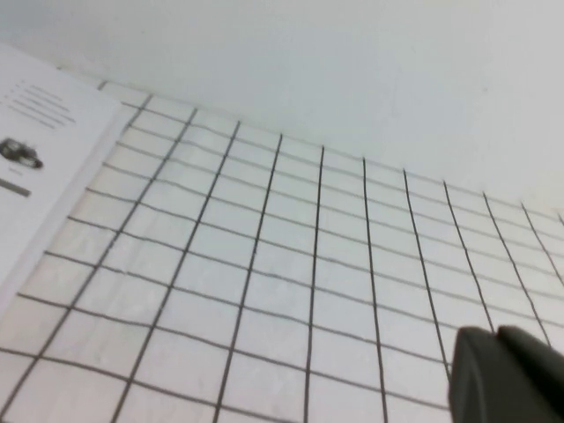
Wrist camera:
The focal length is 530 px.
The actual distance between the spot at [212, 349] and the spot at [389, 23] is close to 351 mm.
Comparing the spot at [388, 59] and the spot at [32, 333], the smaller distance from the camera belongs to the spot at [32, 333].
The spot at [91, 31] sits 536 mm from the camera.
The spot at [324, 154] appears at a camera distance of 578 mm.
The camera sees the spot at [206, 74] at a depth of 552 mm.
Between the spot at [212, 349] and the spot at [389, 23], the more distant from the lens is the spot at [389, 23].
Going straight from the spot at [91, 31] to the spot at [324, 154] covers 266 mm.
